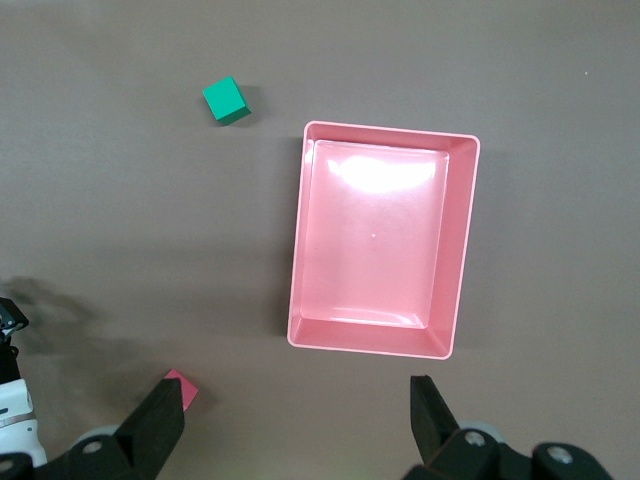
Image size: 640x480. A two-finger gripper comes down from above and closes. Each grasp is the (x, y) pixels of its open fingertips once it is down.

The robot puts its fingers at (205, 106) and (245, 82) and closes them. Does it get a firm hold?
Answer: Yes

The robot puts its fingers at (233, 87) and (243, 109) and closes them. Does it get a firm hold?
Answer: No

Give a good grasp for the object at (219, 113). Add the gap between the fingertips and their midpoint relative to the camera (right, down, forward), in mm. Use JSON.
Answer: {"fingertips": [[209, 113], [249, 92]], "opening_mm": 71, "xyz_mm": [-144, -216, 600]}

